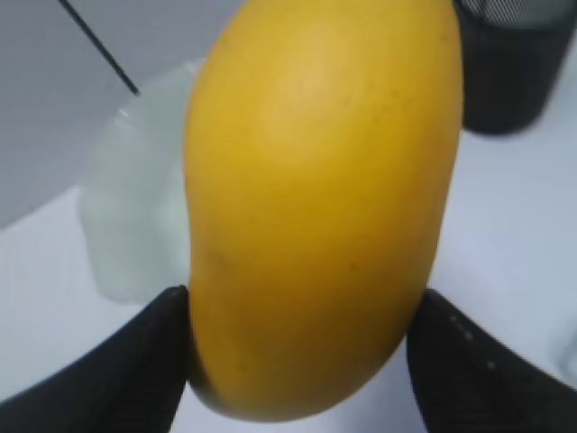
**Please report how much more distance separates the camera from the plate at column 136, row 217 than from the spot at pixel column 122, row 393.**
About 254 mm.

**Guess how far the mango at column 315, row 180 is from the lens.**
About 74 mm.

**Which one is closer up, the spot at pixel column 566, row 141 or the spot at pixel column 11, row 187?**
The spot at pixel column 566, row 141.

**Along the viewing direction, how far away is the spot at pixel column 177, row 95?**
About 344 mm.

